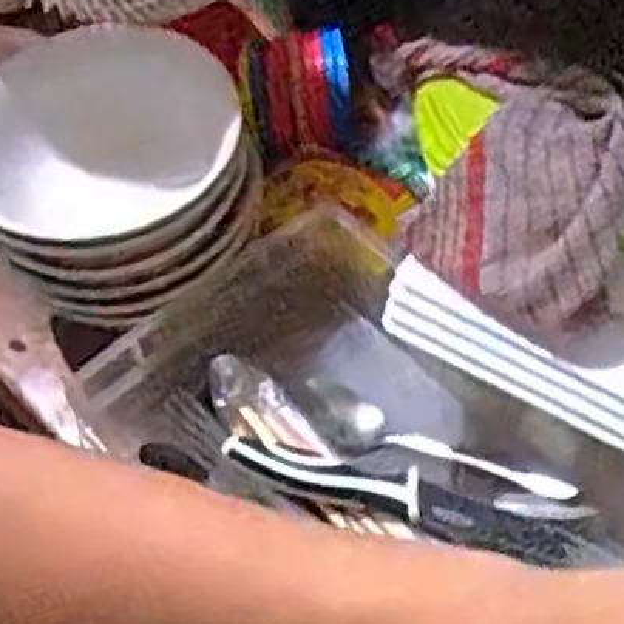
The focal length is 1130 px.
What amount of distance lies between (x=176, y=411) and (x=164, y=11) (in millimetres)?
228

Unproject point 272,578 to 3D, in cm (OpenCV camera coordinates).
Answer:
(-1.1, 7.6, 31.6)

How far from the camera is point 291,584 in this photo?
12.42 inches

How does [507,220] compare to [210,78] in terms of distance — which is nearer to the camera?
[507,220]

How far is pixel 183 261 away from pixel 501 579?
347mm

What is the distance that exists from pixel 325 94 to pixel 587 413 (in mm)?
295

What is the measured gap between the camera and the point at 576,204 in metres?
0.538

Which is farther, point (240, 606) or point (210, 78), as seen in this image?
point (210, 78)

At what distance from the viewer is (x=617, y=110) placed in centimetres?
53.7

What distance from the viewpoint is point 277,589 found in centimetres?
31.5

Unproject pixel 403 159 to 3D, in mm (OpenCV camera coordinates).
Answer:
(61, -99, 751)

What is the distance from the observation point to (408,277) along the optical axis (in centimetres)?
57.0

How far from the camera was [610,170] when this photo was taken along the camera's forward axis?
537mm

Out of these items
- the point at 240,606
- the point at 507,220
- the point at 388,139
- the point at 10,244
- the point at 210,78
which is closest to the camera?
the point at 240,606

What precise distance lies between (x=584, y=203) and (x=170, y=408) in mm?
259

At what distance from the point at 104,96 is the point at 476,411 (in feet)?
0.923

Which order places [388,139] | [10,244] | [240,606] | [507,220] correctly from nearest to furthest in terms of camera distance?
[240,606]
[507,220]
[10,244]
[388,139]

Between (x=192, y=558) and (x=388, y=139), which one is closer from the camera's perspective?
(x=192, y=558)

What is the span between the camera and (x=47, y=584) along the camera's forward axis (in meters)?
0.318

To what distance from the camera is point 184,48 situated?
0.666m

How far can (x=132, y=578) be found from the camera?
31.9cm

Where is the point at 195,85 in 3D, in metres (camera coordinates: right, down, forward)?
(-0.067, -0.131, 0.675)

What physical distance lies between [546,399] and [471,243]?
0.086 metres
